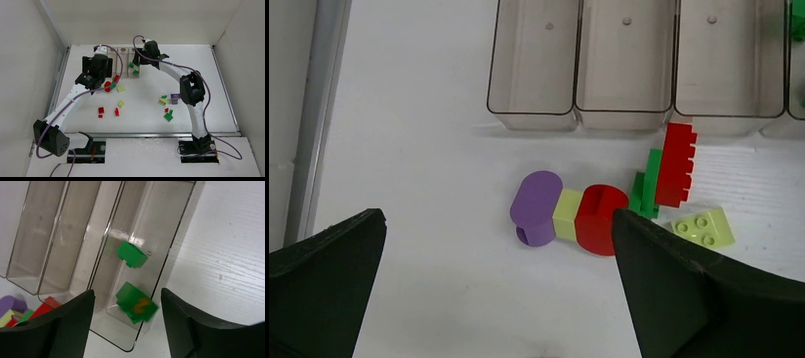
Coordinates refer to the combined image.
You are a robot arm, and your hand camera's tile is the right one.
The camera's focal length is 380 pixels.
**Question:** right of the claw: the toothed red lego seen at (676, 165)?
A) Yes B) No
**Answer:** A) Yes

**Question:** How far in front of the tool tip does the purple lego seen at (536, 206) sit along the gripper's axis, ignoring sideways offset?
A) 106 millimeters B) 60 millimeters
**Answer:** A) 106 millimeters

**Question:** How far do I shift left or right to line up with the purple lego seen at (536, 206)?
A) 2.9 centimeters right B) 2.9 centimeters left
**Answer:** A) 2.9 centimeters right

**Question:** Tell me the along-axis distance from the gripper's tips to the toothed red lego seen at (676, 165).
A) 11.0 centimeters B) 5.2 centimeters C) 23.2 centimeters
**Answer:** A) 11.0 centimeters

